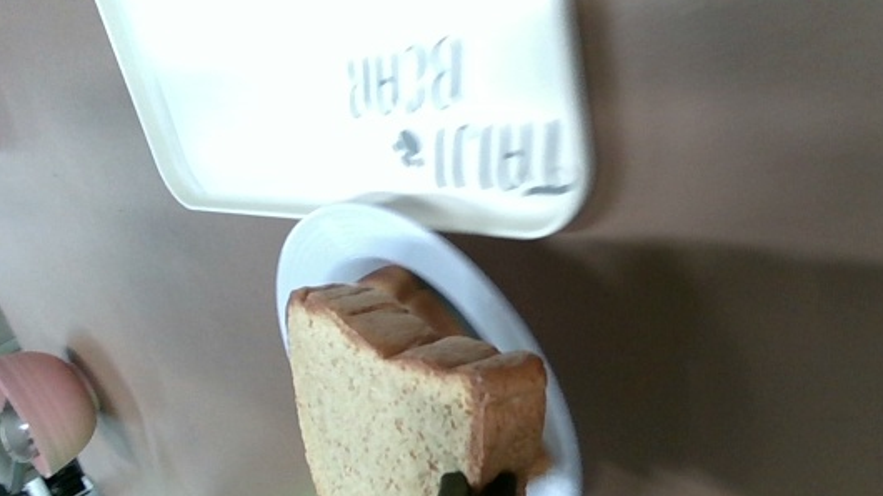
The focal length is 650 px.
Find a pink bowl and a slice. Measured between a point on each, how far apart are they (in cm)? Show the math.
Pink bowl: at (45, 390), depth ≈ 89.3 cm
Slice: at (405, 403), depth ≈ 17.2 cm
Difference in the image plane ≈ 64.8 cm
Depth difference = 89.3 − 17.2 = 72.1 cm
Straight-line distance = √(difference in the image plane² + depth difference²) = √(64.8² + 72.1²) = 96.9 cm
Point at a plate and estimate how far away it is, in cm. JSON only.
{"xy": [345, 240], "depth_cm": 33.2}
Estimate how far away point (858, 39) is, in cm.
18.6
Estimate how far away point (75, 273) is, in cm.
77.8
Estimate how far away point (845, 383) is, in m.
0.228
